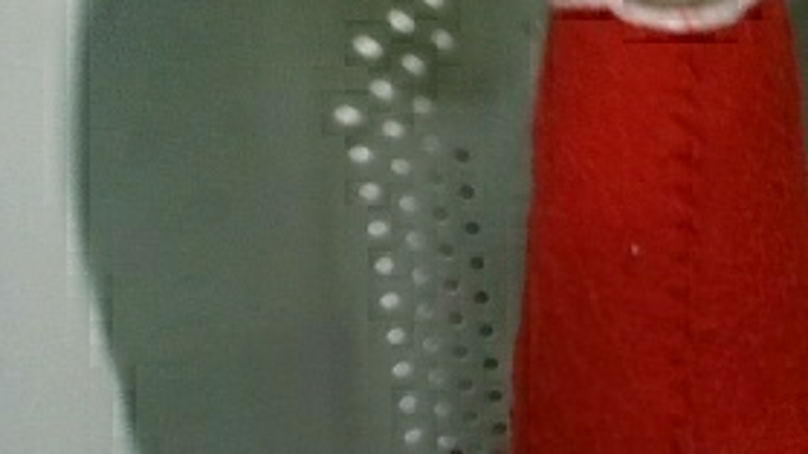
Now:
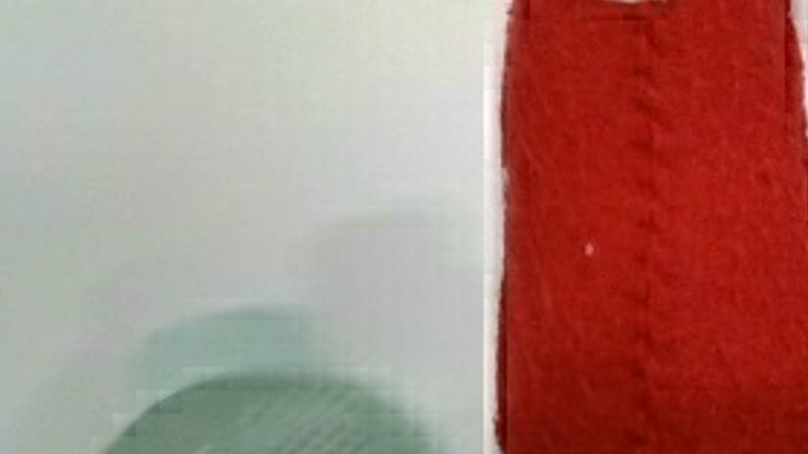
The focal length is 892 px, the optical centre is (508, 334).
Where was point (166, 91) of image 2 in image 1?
out of view
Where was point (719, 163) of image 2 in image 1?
moved
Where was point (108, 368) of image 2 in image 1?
out of view
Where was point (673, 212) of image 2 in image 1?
moved
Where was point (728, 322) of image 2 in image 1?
moved
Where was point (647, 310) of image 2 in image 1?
moved
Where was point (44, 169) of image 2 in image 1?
out of view
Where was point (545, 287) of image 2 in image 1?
moved
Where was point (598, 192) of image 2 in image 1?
moved
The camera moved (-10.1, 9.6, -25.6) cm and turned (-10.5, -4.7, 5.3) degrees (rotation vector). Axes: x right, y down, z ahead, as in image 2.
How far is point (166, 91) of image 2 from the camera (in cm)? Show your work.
Match in image 1: out of view, so can't triangulate
Depth by eye: about 41.5 cm
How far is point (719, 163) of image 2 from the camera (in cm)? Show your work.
Match in image 1: it moved, so can't triangulate
Depth by eye: about 14.6 cm
